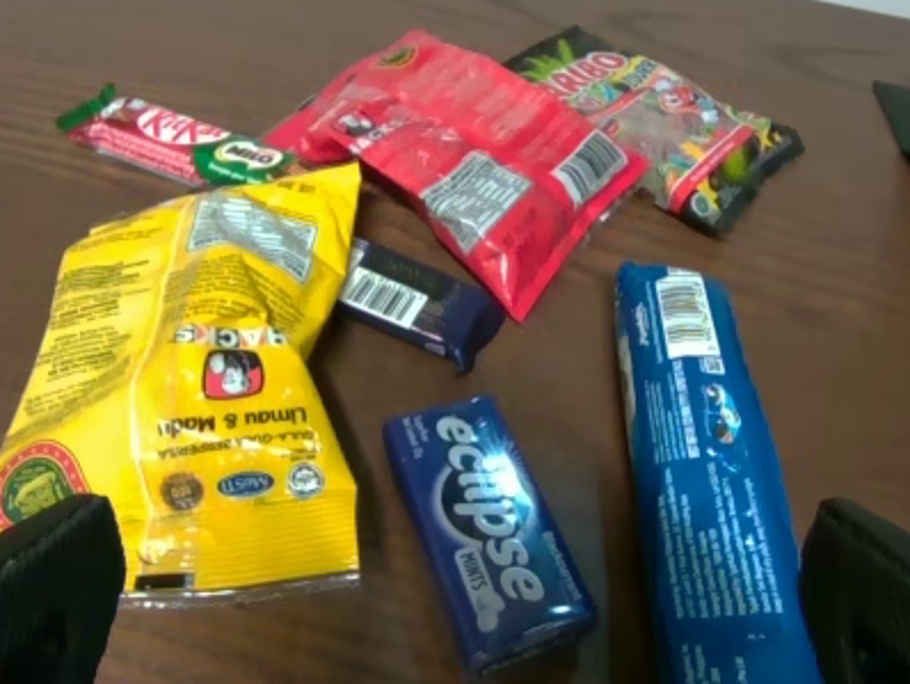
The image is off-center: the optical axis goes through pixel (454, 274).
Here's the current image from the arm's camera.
1. Suppose the camera sits at the origin with axes x right, y down, z forward. Where, in centimeters, is the small dark wrapper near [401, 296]?
[-2.1, 0.9, 28.0]
